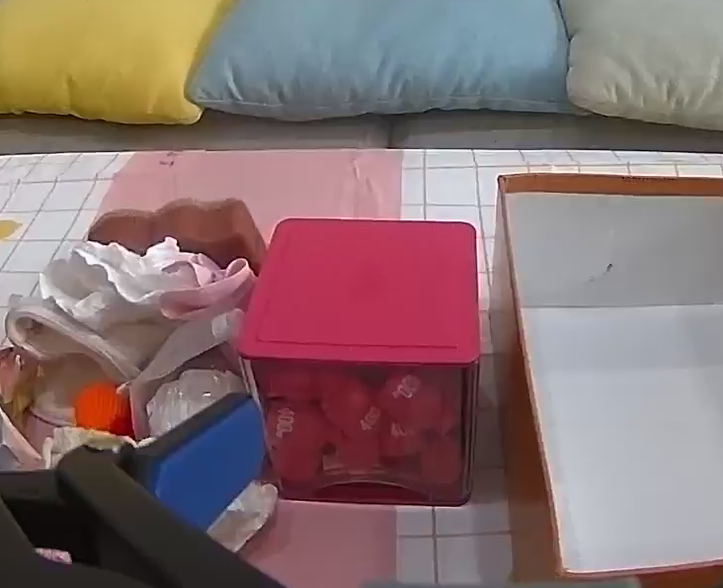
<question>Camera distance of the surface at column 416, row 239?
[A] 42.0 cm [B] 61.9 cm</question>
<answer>A</answer>
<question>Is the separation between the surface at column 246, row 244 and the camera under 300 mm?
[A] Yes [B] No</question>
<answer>B</answer>
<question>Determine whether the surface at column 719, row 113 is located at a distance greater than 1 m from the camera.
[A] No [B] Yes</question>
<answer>A</answer>
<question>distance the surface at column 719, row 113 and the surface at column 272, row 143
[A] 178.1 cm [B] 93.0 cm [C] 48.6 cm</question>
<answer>C</answer>
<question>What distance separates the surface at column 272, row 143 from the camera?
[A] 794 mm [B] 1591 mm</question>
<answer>A</answer>
